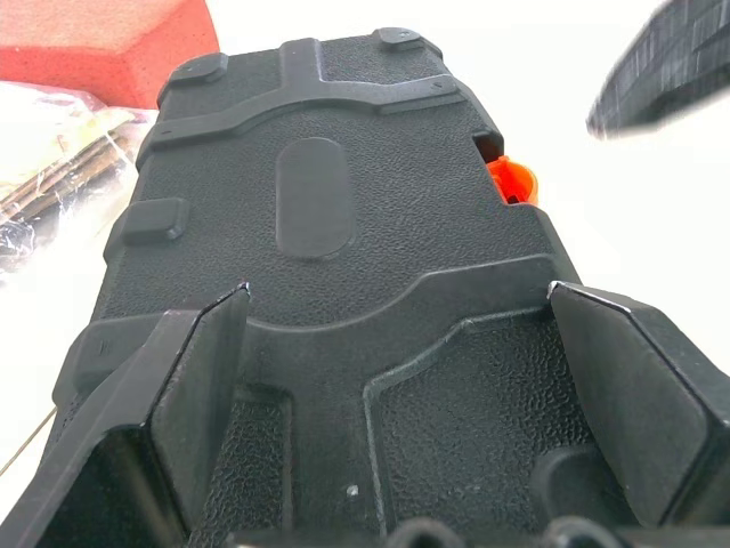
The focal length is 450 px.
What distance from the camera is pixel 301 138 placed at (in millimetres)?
157

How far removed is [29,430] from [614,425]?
0.185 meters

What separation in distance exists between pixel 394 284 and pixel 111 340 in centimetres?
6.9

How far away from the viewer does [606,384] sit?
7.8 centimetres

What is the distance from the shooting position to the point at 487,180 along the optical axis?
132 millimetres

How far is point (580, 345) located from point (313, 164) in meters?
0.097

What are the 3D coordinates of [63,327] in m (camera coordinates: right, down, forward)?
(-0.127, 0.021, 0.186)

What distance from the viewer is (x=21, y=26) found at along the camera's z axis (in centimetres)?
28.7

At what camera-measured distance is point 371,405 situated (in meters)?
0.091

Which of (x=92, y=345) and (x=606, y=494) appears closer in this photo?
(x=606, y=494)

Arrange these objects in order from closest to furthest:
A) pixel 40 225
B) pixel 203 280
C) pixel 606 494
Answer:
pixel 606 494 < pixel 203 280 < pixel 40 225

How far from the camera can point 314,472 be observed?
0.086 metres

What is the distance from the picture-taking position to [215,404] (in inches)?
3.12

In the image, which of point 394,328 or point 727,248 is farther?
point 727,248

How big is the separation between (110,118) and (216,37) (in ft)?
0.466

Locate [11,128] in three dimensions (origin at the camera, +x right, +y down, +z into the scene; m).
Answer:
(-0.204, -0.086, 0.256)

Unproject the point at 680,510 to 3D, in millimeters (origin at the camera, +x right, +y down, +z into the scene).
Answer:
(45, 34, 63)

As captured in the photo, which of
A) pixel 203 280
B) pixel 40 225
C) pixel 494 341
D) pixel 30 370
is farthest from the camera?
pixel 40 225

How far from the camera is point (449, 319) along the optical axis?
10.2 centimetres

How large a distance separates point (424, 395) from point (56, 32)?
1.099 ft

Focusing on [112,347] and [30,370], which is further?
[30,370]

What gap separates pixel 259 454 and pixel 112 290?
66mm

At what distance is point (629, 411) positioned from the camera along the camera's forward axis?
7.2 centimetres
